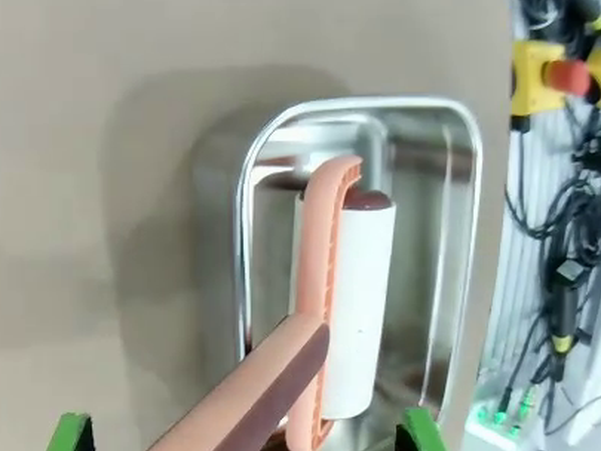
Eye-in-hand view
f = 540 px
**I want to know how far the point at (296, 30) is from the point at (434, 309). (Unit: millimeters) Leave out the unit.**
152

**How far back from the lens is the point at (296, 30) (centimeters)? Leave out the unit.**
22.8

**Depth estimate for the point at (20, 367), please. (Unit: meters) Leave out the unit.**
0.185

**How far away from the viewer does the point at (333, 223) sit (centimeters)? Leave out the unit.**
20.2

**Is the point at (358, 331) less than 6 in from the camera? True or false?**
false

